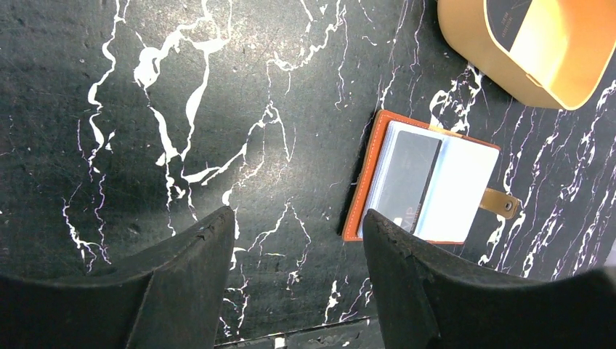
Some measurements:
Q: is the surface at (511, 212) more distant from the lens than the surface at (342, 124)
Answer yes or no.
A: Yes
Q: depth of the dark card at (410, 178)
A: Around 25.2 centimeters
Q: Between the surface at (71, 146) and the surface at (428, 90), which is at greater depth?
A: The surface at (428, 90)
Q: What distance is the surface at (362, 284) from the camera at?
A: Around 28.2 centimeters
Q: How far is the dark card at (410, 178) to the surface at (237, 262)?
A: Around 14.8 centimeters
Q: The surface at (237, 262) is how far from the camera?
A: Around 21.8 centimeters
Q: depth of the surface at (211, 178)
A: Around 19.3 centimeters
